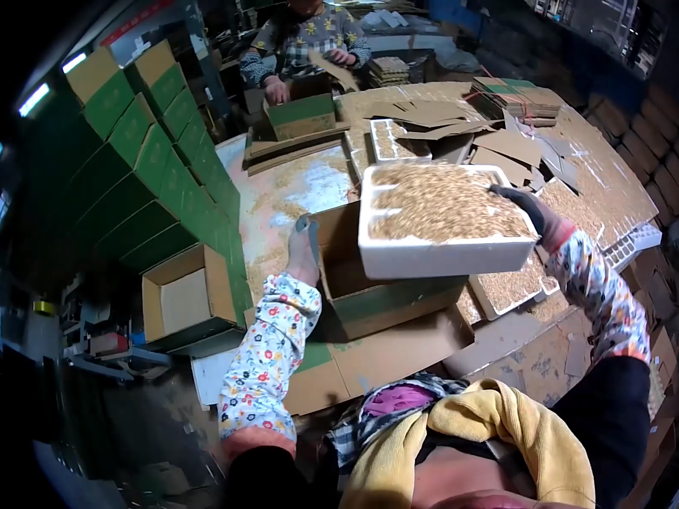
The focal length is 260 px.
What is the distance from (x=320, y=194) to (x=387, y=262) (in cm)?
65.6

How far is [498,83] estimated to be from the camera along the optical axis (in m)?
0.885

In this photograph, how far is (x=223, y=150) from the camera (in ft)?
3.710

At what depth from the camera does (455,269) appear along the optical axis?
317 millimetres

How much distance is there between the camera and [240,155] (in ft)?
3.613

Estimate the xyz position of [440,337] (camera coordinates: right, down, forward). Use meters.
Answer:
(0.213, 0.181, 0.510)

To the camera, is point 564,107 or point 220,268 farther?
point 564,107

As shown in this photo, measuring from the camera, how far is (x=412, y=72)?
2.351 metres

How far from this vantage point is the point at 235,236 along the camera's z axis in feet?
2.727

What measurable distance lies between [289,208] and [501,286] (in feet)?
2.404

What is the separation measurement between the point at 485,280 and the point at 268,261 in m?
0.660

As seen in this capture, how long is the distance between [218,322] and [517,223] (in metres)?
0.583

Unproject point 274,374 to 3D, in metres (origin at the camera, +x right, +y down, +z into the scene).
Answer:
(-0.089, 0.152, 0.305)

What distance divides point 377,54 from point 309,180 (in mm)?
2032

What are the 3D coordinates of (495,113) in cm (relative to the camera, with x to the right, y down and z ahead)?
(64.9, -63.0, 86.4)

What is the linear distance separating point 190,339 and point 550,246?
0.757 meters

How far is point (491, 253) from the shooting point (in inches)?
11.44

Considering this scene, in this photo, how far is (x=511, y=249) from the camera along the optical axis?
0.281m

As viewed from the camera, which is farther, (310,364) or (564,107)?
(564,107)

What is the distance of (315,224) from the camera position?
44.0cm
